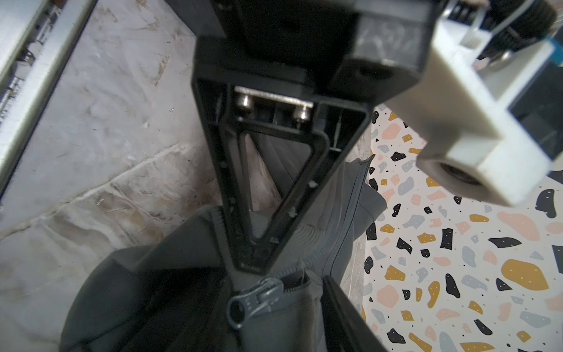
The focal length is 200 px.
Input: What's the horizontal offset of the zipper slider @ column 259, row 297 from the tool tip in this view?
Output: left: 0.3 in
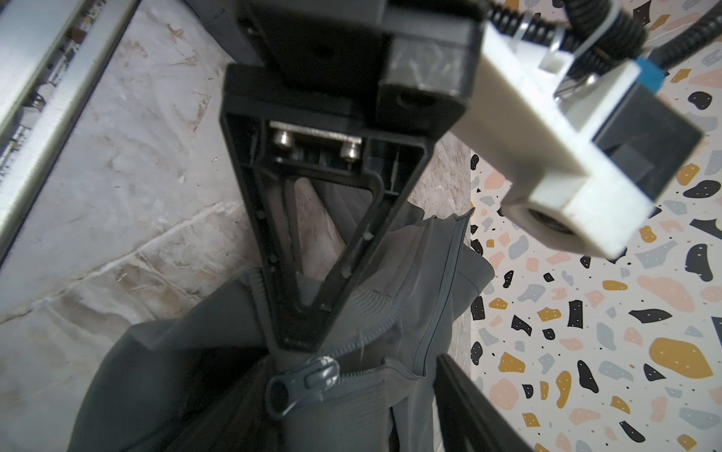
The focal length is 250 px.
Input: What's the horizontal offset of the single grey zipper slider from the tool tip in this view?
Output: left: 0.7 in
